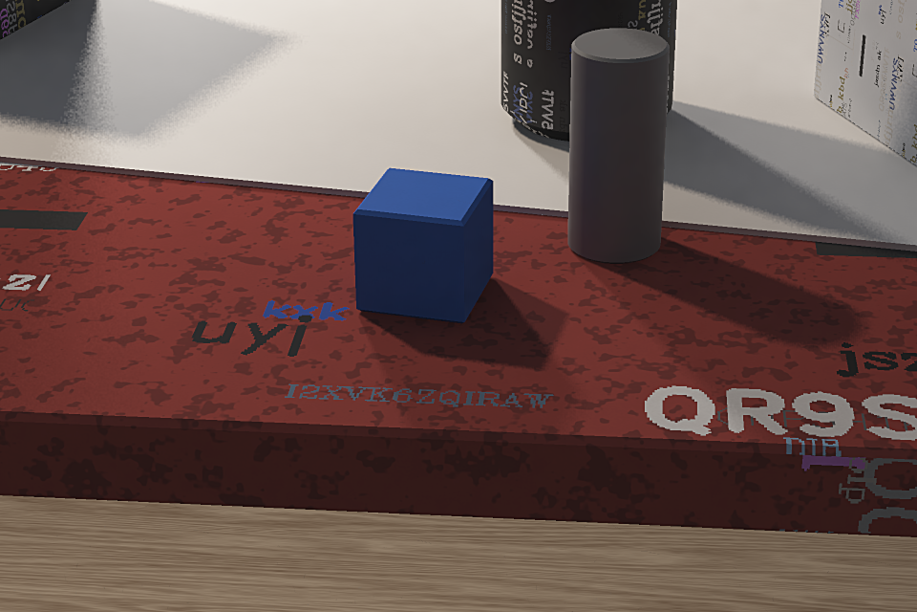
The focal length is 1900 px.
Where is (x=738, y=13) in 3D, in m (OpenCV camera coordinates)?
(0.119, -0.124, 0.807)

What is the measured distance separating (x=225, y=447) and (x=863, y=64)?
0.293 meters

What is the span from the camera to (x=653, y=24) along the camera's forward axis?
66.5 centimetres

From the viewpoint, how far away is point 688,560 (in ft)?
5.635

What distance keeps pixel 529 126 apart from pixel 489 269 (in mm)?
113

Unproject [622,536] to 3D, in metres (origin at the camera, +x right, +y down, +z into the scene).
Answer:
(0.151, 0.213, 1.752)

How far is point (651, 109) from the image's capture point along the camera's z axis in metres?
0.579

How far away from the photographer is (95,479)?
0.528 m

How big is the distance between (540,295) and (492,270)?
0.019m

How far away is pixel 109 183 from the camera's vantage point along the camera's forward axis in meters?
0.660

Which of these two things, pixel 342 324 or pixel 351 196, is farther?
pixel 351 196

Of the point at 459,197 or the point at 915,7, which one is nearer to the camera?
the point at 459,197

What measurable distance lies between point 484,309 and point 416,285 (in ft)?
0.079

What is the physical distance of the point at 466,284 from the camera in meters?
0.561

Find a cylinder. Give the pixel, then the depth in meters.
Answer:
(617, 144), 0.581 meters

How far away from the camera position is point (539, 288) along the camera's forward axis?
23.08 inches

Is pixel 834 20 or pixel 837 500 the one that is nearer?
pixel 837 500

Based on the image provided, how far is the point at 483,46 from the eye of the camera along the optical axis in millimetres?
774
